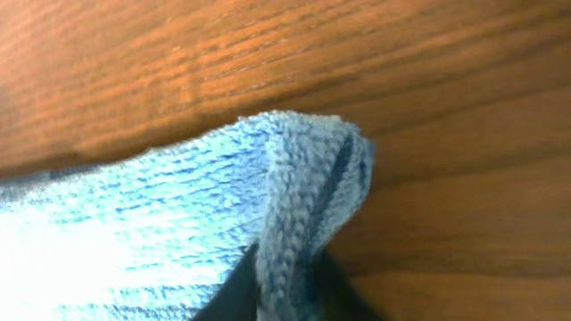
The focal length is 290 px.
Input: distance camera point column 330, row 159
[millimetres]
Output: 90
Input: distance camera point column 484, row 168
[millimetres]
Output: 81
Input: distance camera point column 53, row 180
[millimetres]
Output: 141
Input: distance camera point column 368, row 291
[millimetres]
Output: 93
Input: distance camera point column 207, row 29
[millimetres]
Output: 115
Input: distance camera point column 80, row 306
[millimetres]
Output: 137
